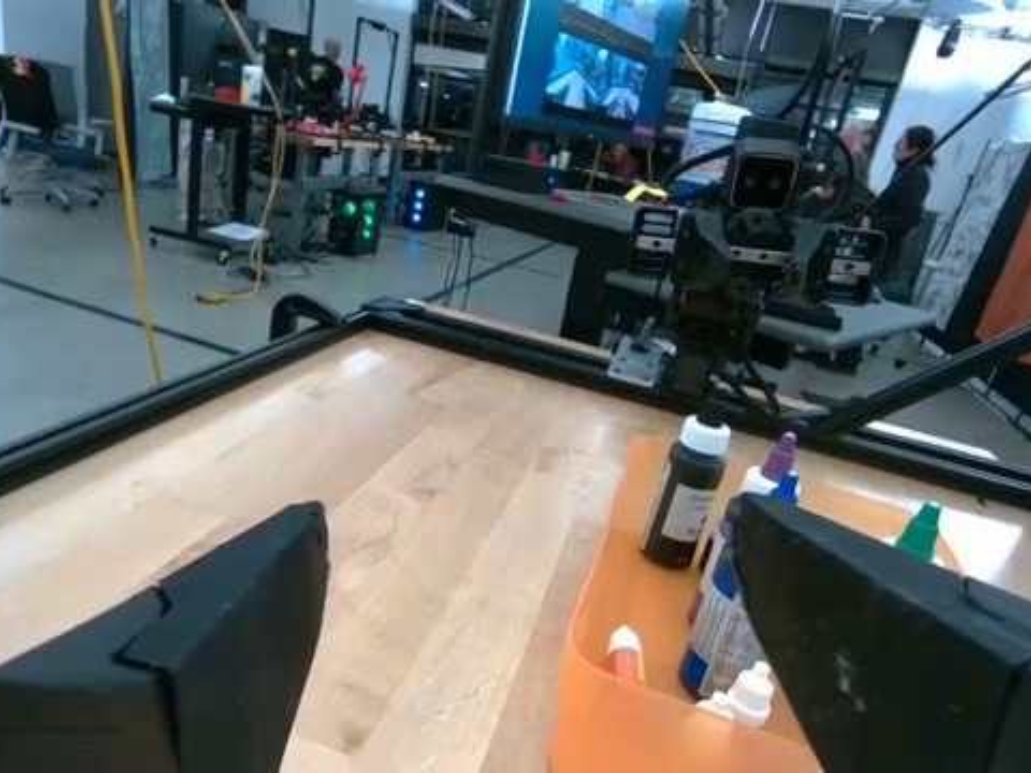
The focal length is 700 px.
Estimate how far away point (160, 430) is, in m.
0.496
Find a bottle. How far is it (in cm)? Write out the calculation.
Location: (696, 462)
Edges: (663, 475), (714, 493)
Span in the image = sqrt((714 - 663)**2 + (493 - 475)**2) = 54 px
Physical span ~ 3.2 cm
Depth = focal length * physical span / span in the image = 700 * 3.2 / 54 = 41.5 cm
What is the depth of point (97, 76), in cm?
504.3
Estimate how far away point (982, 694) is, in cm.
6.1
